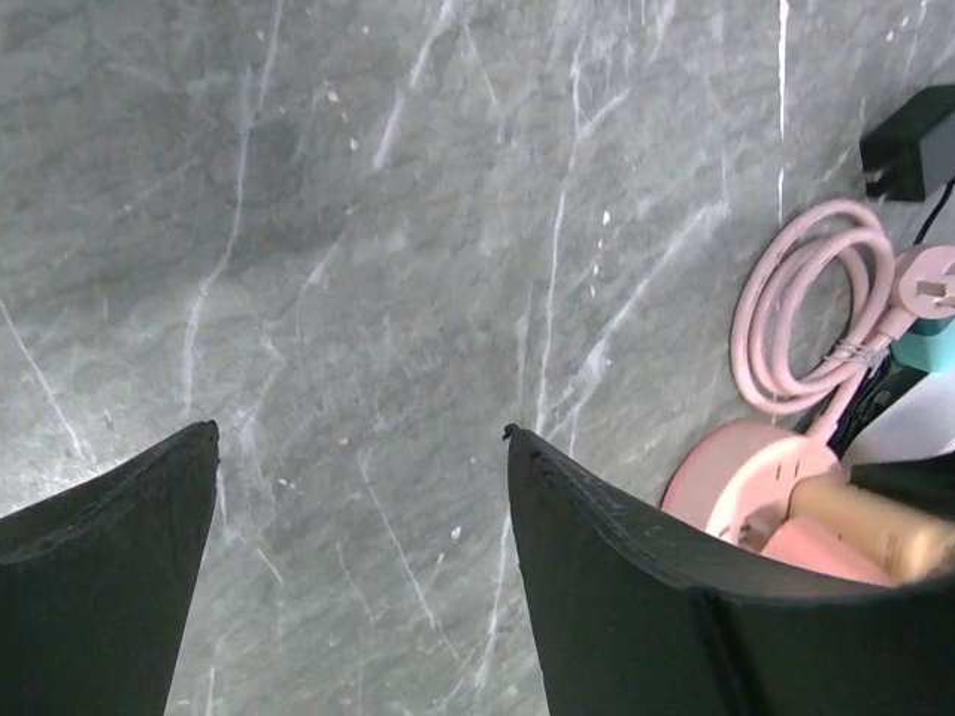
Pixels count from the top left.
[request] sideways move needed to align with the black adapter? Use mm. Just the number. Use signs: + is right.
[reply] +251
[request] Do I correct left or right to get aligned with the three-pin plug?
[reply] right
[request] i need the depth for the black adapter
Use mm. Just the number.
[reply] 291
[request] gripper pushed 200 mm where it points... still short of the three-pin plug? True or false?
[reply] False.
